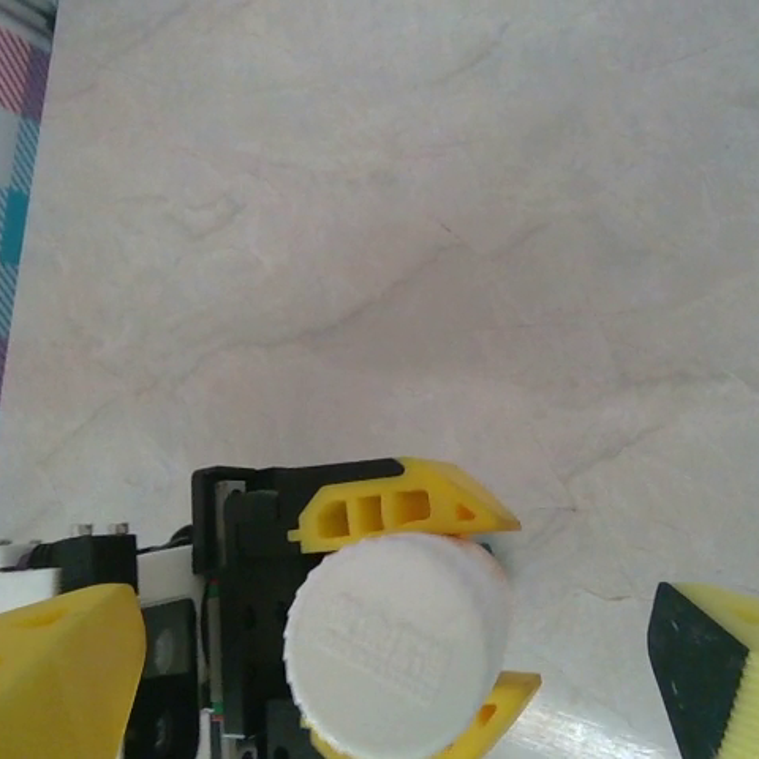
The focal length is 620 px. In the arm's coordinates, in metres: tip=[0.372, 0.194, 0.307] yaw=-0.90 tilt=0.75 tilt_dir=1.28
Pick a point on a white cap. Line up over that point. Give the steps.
White cap: at (399, 623)
Spot straight below the gripper: (459, 586)
Error right in the picture ≈ -0.011 m
Error up in the picture ≈ -0.007 m
Picture right, in the arm's axes = (cos(yaw), sin(yaw)) = (cos(-0.90), sin(-0.90)) = (0.622, -0.783)
Picture up, in the arm's axes = (-sin(yaw), cos(yaw)) = (0.783, 0.622)
Move = error right × picture right + error up × picture up = -0.011 × (0.622, -0.783) + (-0.007) × (0.783, 0.622) = (-0.012, 0.004) m
New position = tip + move = (0.372, 0.194) + (-0.012, 0.004) = (0.360, 0.198) m
Distance to move = √((-0.012)² + 0.004²) = 0.013 m
Lined up before the move (within 0.02 m)? 0.013 < 0.02, so yes
